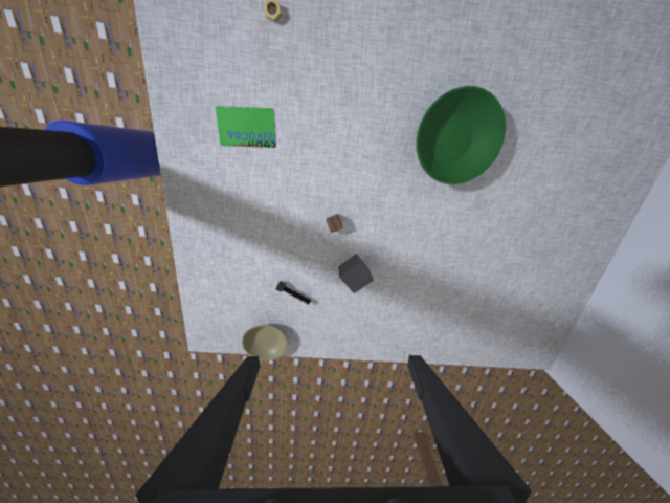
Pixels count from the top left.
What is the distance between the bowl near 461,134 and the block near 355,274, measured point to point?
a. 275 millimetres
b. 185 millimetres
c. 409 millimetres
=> a.
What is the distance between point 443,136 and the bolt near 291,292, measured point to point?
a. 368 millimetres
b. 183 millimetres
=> a.
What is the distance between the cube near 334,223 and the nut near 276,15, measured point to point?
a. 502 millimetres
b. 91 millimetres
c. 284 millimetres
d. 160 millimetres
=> c.
